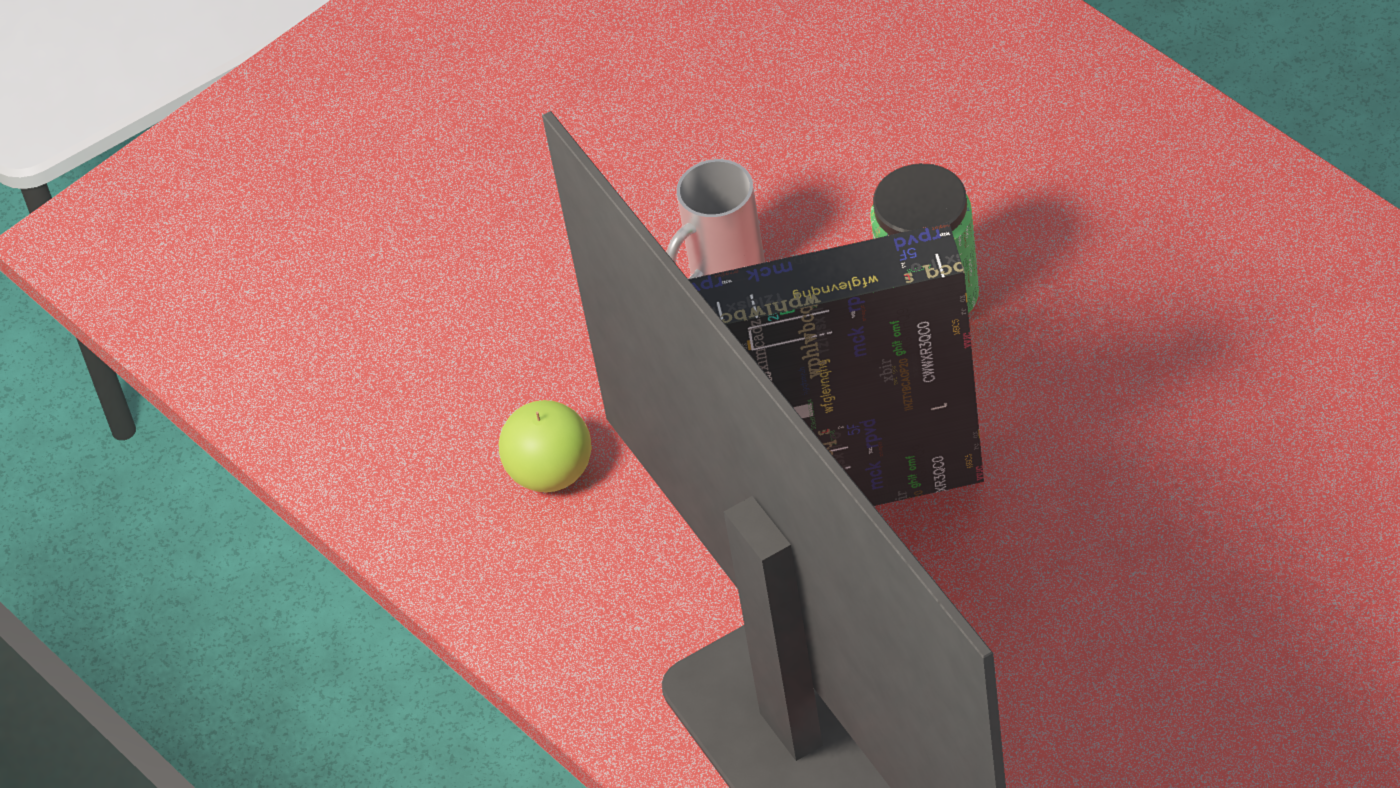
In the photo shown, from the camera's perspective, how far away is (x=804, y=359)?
309.6cm

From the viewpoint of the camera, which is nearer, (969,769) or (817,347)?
(969,769)

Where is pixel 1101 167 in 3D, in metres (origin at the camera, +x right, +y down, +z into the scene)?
(0.353, -0.199, 3.462)

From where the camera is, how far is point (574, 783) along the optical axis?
13.429 feet

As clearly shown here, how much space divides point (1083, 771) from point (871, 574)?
413 mm

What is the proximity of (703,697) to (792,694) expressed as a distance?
13.4 centimetres

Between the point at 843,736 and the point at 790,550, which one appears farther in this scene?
the point at 843,736

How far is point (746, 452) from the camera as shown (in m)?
2.89

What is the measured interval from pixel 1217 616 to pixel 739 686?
0.39 meters

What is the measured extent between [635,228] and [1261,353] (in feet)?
2.26

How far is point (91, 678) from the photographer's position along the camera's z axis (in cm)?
424.7

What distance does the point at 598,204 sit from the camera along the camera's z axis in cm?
292.6

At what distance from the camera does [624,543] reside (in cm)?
326.5

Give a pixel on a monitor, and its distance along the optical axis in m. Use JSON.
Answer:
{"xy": [783, 533], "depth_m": 2.906}

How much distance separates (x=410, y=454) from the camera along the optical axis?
131.84 inches

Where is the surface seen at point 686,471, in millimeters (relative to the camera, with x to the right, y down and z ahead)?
(-11, 61, 3080)

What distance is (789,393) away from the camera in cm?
312.5

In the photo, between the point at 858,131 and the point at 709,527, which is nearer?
the point at 709,527
